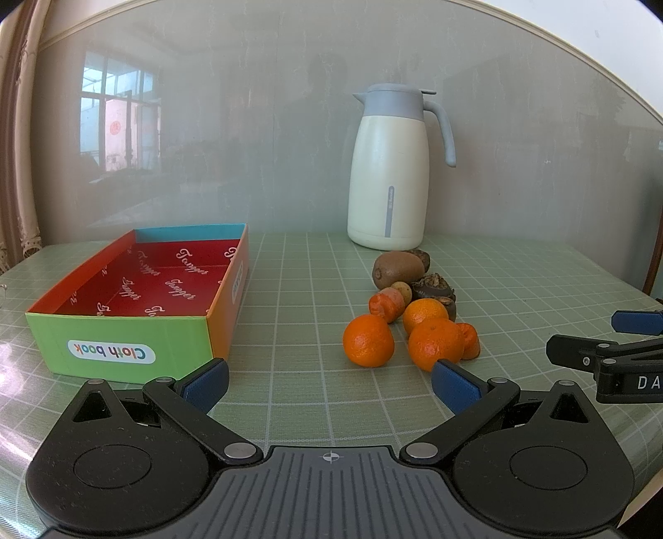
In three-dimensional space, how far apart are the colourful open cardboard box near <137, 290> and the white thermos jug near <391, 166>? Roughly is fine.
~38 cm

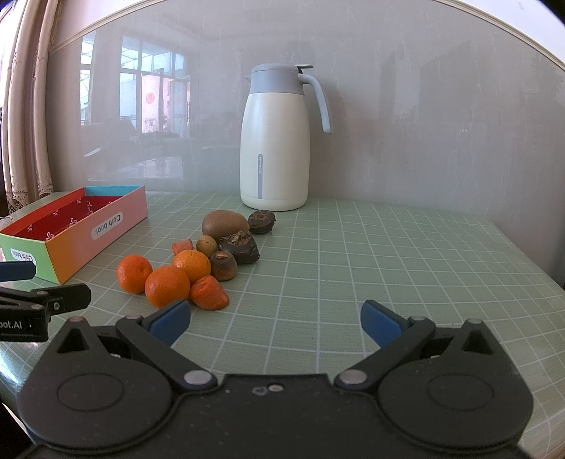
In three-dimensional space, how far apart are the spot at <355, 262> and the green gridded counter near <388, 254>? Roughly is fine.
~6 cm

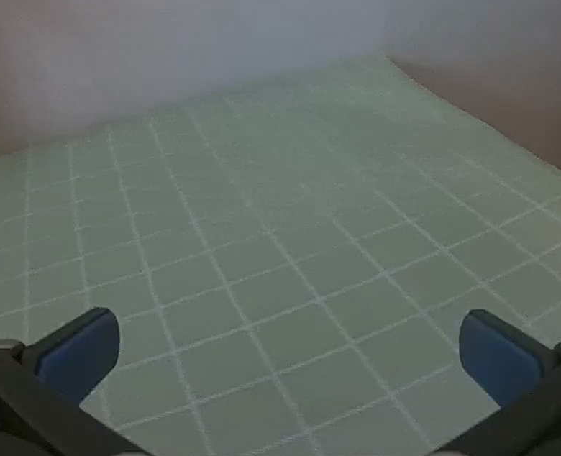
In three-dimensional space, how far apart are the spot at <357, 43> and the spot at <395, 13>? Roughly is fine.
~6 cm

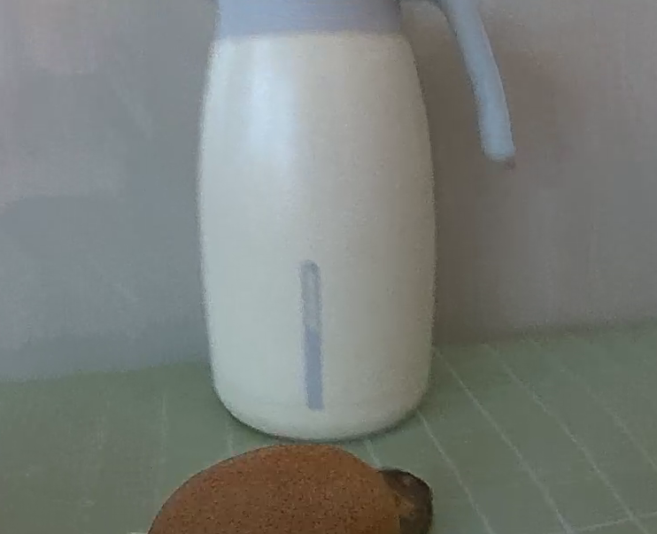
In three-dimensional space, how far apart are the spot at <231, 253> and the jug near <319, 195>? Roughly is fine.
~5 cm

